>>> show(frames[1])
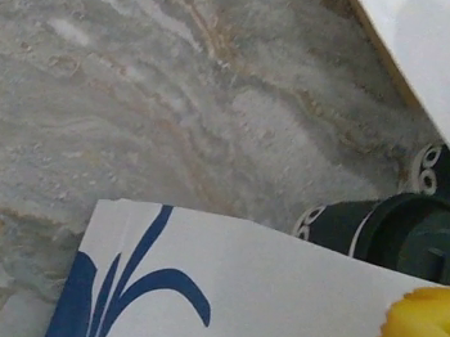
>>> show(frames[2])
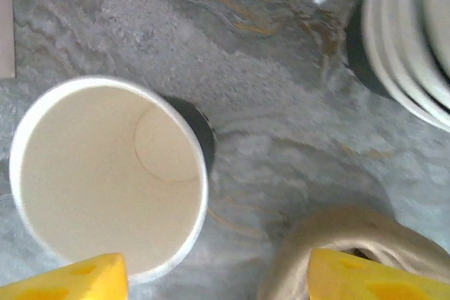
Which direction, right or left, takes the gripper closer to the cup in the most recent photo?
Left.
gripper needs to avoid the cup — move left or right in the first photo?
Left.
